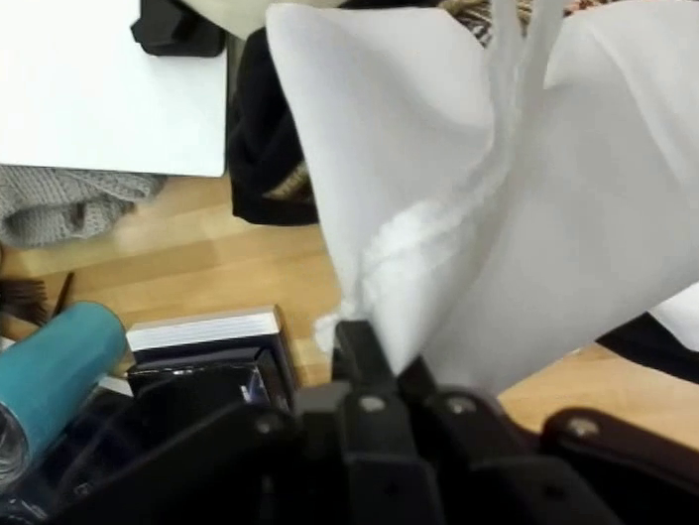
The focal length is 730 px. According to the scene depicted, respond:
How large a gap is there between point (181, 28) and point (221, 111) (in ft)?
0.228

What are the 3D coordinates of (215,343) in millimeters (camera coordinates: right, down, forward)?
(-114, 69, 606)

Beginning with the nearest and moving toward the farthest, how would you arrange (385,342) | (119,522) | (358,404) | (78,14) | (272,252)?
(119,522) < (358,404) < (385,342) < (78,14) < (272,252)

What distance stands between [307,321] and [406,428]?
1.616ft

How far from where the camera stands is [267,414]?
0.117 metres

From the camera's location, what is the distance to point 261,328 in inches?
23.60

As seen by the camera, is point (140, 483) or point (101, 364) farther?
point (101, 364)

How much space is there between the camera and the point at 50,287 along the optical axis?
65.2 cm

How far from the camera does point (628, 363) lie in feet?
1.879

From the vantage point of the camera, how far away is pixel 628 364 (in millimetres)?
573

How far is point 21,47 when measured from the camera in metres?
0.535

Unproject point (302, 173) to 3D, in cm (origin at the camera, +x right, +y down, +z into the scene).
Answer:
(-2.4, -4.4, 36.3)

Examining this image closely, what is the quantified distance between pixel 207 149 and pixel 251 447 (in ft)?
1.463

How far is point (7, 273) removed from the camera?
0.660 metres

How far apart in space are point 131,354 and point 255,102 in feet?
1.154

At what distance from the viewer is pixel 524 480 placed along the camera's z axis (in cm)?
10.1

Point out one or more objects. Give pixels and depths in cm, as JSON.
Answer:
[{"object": "grey knit", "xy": [38, 200], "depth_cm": 58.5}]

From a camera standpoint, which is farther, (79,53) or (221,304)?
(221,304)
